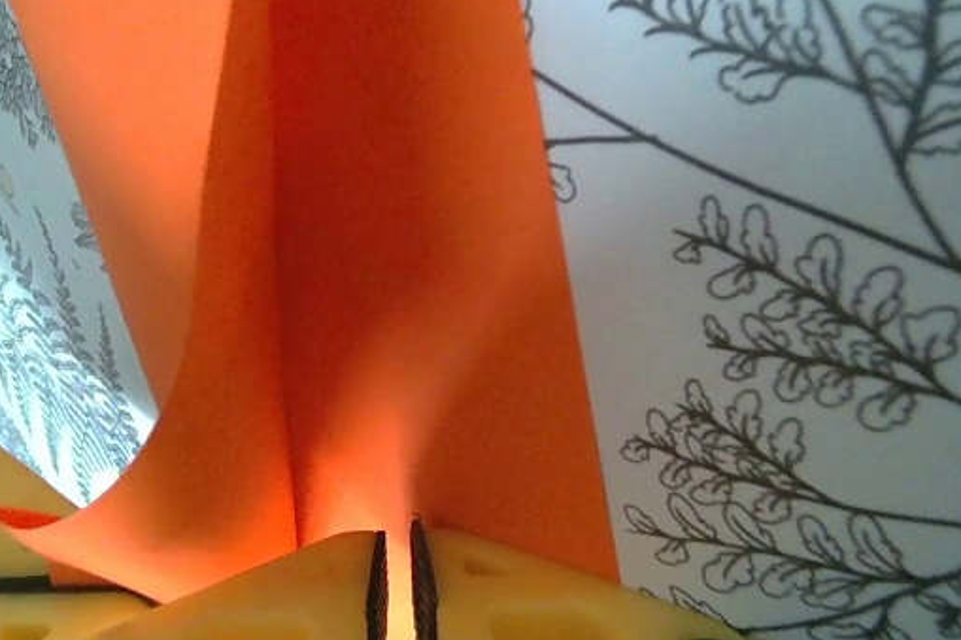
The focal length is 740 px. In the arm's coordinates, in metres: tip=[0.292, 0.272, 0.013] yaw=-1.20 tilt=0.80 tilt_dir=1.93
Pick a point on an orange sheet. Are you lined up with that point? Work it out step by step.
Orange sheet: at (269, 16)
Spot straight below the gripper: (407, 558)
Gap right in the image ≈ -0.020 m
Gap up in the image ≈ 0.065 m
Image right, in the arm's axes = (cos(yaw), sin(yaw)) = (cos(-1.20), sin(-1.20)) = (0.362, -0.932)
Image up, in the arm's axes = (-sin(yaw), cos(yaw)) = (0.932, 0.362)
Move = gap right × image right + gap up × image up = -0.020 × (0.362, -0.932) + 0.065 × (0.932, 0.362) = (0.053, 0.042) m
Target = tip + move = (0.292, 0.272) + (0.053, 0.042) = (0.345, 0.314) m
Length of the move = √(0.053² + 0.042²) = 0.068 m
Lined up (within 0.02 m)? 0.068 ≥ 0.02, so no
